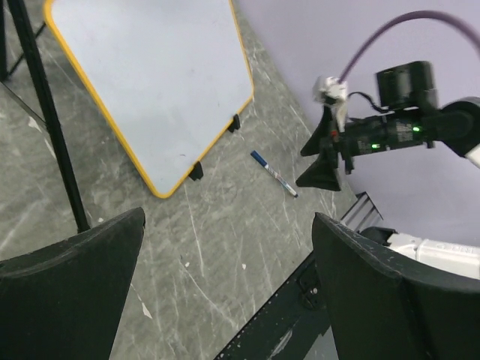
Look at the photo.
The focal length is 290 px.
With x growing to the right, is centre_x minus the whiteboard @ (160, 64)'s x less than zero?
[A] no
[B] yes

[A]

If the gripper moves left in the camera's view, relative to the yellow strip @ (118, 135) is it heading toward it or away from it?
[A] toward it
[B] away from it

[A]

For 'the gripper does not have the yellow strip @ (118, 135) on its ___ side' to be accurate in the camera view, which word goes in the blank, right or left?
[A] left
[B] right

[B]

